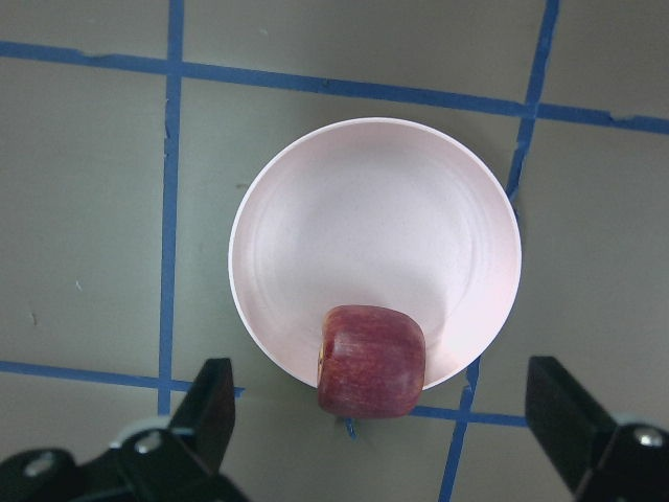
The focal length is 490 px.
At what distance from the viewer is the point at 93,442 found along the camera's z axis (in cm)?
40.4

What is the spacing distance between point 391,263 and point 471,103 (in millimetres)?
122

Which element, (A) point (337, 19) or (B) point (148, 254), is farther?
(B) point (148, 254)

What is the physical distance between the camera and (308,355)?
0.361m

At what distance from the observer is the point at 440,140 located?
1.003ft

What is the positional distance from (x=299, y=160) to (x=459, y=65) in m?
0.121

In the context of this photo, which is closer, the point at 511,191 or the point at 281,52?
the point at 281,52

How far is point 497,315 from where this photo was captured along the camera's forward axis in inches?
13.37

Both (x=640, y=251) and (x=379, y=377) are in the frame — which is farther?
(x=640, y=251)

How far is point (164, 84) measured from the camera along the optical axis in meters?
0.324

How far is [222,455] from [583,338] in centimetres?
32.2

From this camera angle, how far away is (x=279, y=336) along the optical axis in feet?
1.167

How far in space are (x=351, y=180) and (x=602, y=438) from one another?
253 millimetres

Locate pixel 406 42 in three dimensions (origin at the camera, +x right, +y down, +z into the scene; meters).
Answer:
(0.041, -0.133, 0.315)

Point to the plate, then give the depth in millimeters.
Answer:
(366, 209), 342 millimeters

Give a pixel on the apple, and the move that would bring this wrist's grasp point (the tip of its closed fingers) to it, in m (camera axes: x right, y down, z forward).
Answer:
[371,361], offset (0.006, 0.029, 0.135)

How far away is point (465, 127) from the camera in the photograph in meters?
0.329

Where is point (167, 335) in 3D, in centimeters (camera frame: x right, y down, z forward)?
(-13.4, 6.6, 37.5)

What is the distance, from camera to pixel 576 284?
35.9 cm
